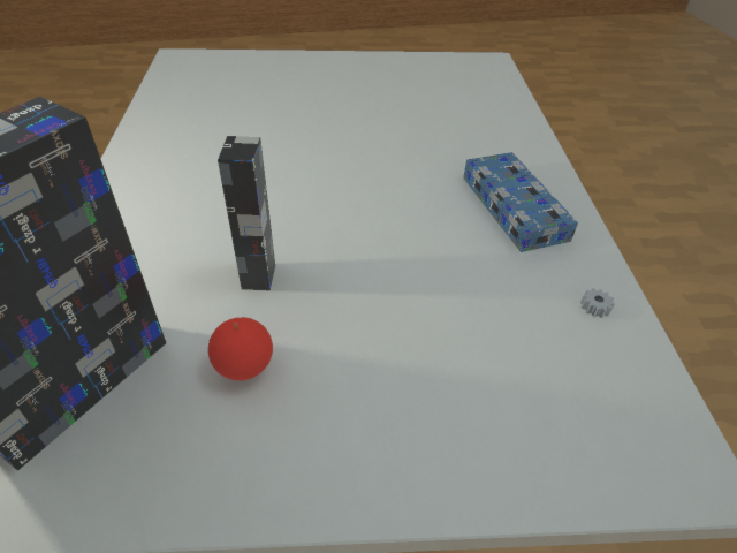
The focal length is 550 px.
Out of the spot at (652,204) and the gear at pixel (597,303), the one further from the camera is the spot at (652,204).
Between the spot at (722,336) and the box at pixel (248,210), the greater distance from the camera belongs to the spot at (722,336).
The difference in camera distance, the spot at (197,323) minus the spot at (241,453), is 0.121 m.
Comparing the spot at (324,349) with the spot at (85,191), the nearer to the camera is the spot at (85,191).
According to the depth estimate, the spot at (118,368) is 0.605 m from the camera.
